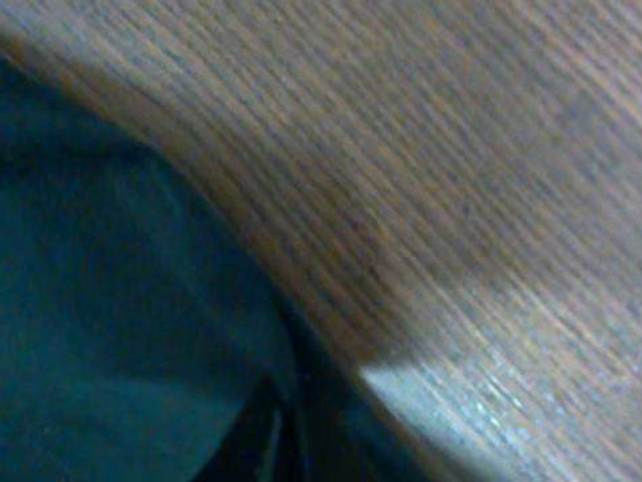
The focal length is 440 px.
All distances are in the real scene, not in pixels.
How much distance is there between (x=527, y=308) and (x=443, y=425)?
0.109ft

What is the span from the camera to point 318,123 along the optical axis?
0.098m

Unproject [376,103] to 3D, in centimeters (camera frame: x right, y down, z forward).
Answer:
(1.2, -3.0, 9.7)

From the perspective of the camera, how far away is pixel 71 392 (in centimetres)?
10.6

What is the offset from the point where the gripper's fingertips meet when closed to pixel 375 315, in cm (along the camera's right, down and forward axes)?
(2.0, -1.7, 0.7)

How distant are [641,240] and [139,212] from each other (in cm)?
11.2

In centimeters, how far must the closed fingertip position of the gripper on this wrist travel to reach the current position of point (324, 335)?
1.7

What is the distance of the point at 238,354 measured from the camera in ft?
0.336

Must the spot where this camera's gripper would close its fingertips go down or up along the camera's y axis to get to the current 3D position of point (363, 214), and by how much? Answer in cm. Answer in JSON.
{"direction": "up", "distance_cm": 4.0}

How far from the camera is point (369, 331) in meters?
0.102

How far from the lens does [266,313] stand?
0.334 feet

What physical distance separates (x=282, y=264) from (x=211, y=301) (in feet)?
0.063

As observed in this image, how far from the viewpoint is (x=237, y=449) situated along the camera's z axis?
61mm

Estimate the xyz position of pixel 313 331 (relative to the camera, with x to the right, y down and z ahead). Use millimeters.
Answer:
(-2, 21, 103)

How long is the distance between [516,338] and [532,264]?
17 mm

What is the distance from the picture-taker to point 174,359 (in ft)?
0.339

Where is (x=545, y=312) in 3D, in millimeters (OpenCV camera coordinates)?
(50, 16, 101)

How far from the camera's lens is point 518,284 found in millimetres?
100

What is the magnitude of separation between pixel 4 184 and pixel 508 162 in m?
0.119

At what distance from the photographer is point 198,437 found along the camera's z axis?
0.106 meters

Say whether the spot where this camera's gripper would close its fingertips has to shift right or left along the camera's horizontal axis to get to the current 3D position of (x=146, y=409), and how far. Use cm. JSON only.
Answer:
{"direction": "left", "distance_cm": 3.6}
